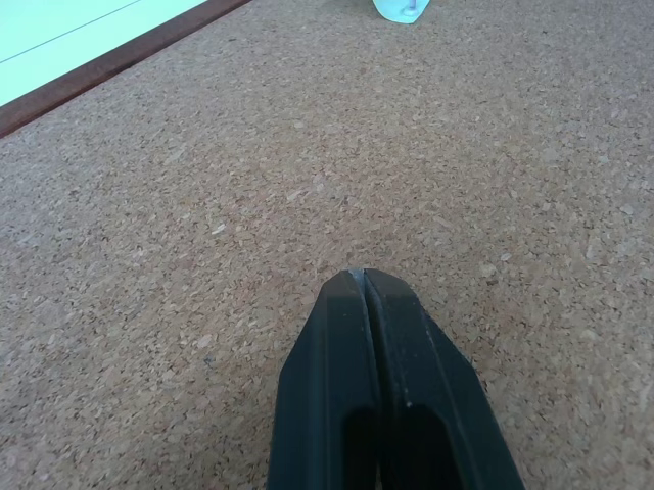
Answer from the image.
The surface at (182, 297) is 0.0 cm above the table.
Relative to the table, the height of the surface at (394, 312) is 2.3 cm.
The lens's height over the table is 9.5 cm.
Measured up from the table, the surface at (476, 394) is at 2.7 cm.
